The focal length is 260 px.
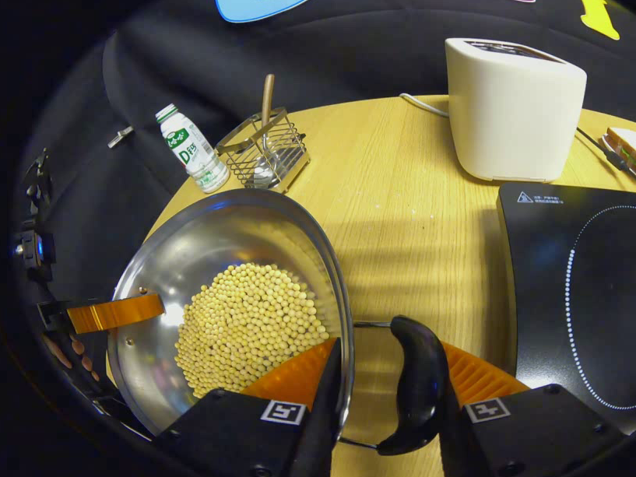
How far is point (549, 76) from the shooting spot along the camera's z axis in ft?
0.32

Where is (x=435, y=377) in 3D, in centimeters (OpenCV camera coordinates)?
(4.6, 6.9, 8.4)

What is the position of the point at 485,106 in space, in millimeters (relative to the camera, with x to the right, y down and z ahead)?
(148, -145, 168)

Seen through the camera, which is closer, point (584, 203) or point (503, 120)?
point (584, 203)

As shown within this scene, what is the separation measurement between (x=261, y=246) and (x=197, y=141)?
0.960 ft

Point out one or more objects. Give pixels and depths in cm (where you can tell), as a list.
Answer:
- wooden counter [404,204]: 27.9 cm
- black curved side handle [415,394]: 7.9 cm
- toaster [514,109]: 15.1 cm
- flat black induction cooktop [613,296]

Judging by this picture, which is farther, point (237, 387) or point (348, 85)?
point (348, 85)

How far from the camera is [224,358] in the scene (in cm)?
21.0

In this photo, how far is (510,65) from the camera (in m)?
0.12

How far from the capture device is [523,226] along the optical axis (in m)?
0.14

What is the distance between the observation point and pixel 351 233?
0.937 feet

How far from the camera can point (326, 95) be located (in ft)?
1.95

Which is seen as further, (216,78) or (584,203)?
(216,78)

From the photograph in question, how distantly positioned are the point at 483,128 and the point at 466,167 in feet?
0.22

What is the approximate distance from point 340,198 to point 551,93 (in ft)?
0.95

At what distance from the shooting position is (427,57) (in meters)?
0.42

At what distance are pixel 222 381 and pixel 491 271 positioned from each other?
0.28m

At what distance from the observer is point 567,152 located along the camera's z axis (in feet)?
0.51
